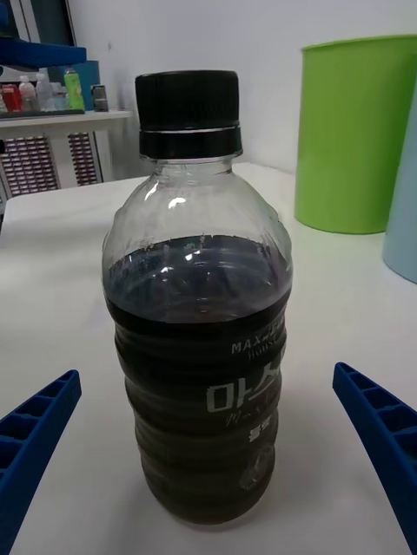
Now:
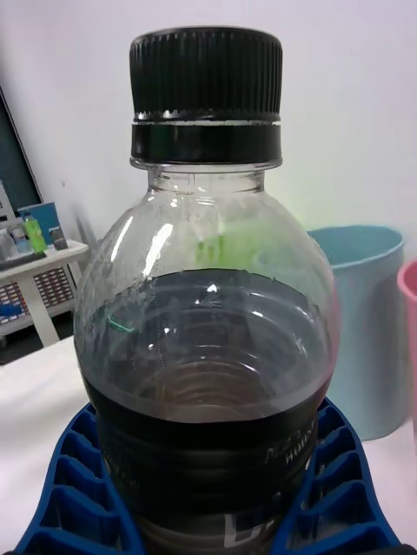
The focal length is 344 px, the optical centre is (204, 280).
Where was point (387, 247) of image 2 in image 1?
out of view
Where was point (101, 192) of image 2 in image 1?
[156, 52]
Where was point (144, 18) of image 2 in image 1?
out of view
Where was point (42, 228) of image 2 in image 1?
[82, 86]
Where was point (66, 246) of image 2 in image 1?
[107, 109]
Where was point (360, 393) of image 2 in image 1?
out of view
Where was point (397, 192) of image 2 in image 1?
out of view
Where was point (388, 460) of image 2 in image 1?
out of view
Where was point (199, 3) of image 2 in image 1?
out of view
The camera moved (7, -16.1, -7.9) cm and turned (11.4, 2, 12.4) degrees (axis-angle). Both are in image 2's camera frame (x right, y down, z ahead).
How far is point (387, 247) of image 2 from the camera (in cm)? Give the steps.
Same point in image 1: out of view, so can't triangulate
Estimated depth ≈ 39.7 cm
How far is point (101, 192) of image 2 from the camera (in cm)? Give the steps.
Same point in image 1: (156, 52)
Lens distortion: too large to triangulate
Estimated depth ≈ 156.7 cm
